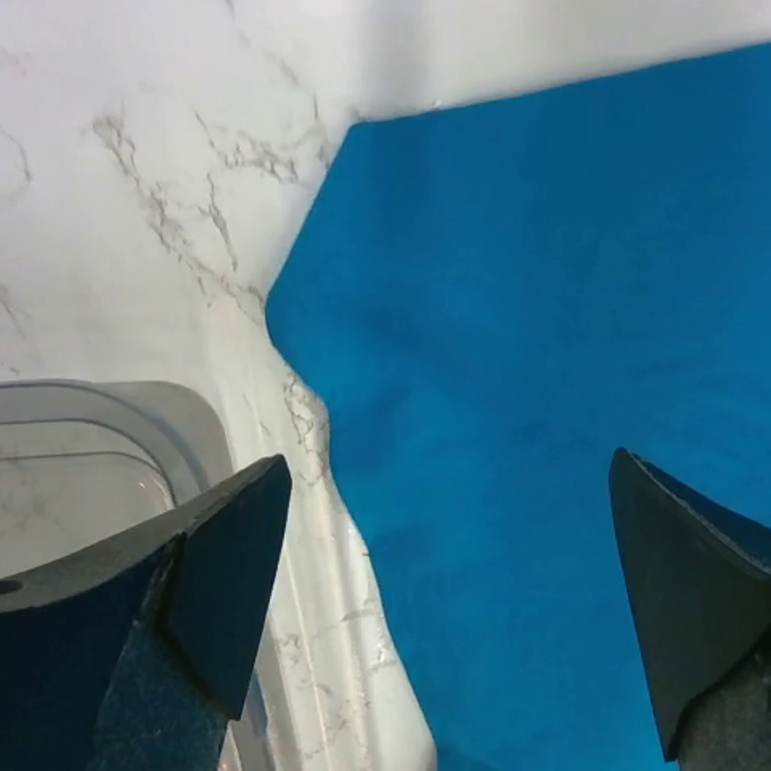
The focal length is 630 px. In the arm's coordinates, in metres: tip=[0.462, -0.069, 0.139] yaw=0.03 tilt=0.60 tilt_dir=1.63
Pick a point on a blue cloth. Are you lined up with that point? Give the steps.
Blue cloth: pixel (638, 322)
Where the gripper would land if lowered straight down: (456, 354)
Offset right in the picture ~ 0.075 m
Offset up in the picture ~ 0.014 m
Picture right, in the arm's axes = (cos(yaw), sin(yaw)) = (cos(0.03), sin(0.03)) = (1.000, 0.030)
Picture up, in the arm's axes = (-sin(yaw), cos(yaw)) = (-0.030, 1.000)
Move = offset right * picture right + offset up * picture up = 0.075 * (1.000, 0.030) + 0.014 * (-0.030, 1.000) = (0.075, 0.016) m
Goal = tip + move = (0.462, -0.069) + (0.075, 0.016) = (0.537, -0.053) m
Length of the move = sqrt(0.075**2 + 0.016**2) = 0.077 m
Lined up (within 0.02 m)? 0.077 >= 0.02, so no
